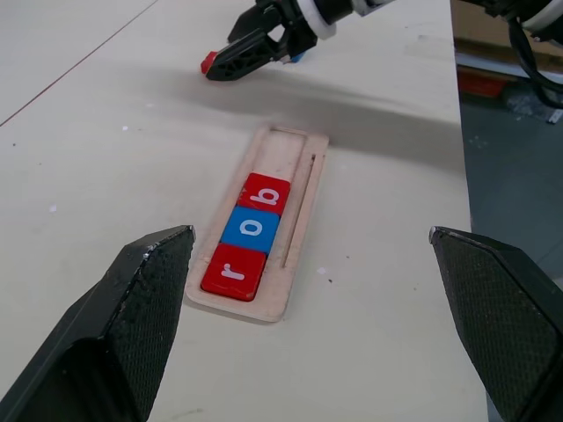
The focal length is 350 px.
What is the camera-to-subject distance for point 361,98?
316mm

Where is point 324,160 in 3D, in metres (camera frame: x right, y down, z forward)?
(0.032, -0.040, 0.264)

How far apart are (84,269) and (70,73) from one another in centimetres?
21.1

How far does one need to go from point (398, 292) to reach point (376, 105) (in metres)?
0.183

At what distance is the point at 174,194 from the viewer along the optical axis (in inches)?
9.06

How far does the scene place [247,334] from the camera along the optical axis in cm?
17.9

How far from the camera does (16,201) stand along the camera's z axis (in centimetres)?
21.7

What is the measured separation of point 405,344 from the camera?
0.182m

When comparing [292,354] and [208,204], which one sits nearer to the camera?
[292,354]

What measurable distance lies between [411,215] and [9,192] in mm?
265

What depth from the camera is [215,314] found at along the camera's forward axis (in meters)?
0.184

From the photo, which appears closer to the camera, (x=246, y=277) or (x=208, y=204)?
(x=246, y=277)

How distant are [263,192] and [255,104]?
102 millimetres

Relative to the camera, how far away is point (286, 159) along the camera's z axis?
0.258 metres

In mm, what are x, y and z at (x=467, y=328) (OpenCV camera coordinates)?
(45, 28, 84)

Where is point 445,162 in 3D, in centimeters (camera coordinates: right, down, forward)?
(12.9, -4.0, 27.2)

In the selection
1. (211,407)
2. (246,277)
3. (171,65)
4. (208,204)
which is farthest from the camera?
(171,65)

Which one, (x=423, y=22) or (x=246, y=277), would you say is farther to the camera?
(x=423, y=22)

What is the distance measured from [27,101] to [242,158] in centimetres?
18.8

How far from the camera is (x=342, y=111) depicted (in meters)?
0.302

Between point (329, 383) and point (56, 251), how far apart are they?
16.7cm

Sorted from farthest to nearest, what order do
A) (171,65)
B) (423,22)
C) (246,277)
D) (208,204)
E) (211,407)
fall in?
(423,22)
(171,65)
(208,204)
(246,277)
(211,407)

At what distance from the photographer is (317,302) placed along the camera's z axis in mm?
194
